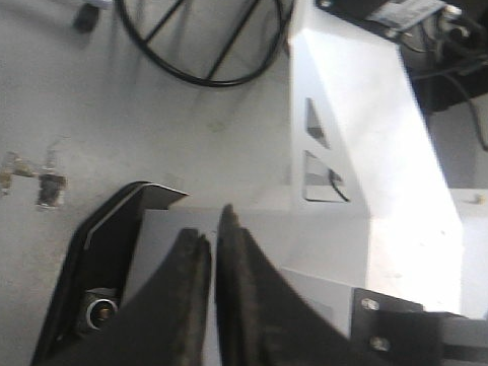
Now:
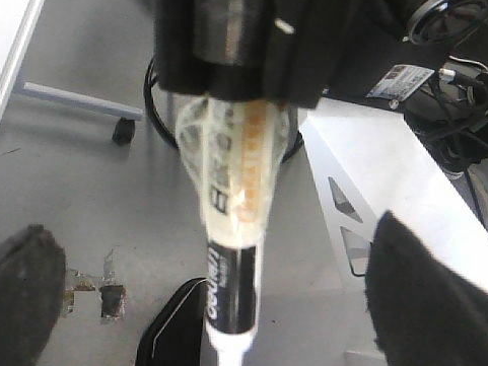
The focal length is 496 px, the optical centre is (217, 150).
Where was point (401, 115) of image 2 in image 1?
[395, 45]
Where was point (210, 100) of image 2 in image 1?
moved
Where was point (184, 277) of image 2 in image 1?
[128, 178]
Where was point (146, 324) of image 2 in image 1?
[83, 218]
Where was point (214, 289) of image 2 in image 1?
moved
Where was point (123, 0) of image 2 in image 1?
out of view
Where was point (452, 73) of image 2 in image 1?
[458, 11]
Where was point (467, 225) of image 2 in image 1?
[426, 169]
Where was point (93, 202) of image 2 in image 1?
[44, 87]
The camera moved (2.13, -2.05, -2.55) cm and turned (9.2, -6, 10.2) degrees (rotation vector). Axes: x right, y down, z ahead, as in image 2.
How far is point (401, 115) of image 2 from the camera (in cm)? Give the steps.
In image 1: (395, 45)
Lens distortion: small
Without the rotation = (395, 45) rotated by (-9.2, 6, -10.2) degrees = (435, 88)
Parallax in x = 435 - 401 = 34 px
Pixels from centre = 435 - 217 = 218 px
Depth = (focal length * move right - pixels from centre * move ahead) / parallax = (496 * 2.13 - 218 * (-2.55)) / 34 = (1056.48 - (-555.9)) / 34 = 1612.38 / 34 = 47.4 cm
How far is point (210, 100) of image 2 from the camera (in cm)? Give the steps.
In image 1: it moved, so can't triangulate
Estimated depth ≈ 11.0 cm
